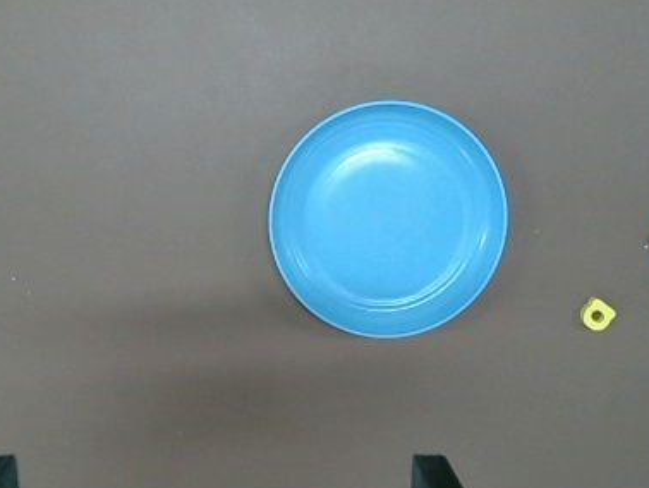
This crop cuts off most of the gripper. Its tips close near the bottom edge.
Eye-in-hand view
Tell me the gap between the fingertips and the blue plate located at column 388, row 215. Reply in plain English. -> Distance from the fingertips to the blue plate located at column 388, row 215: 42.5 centimeters.
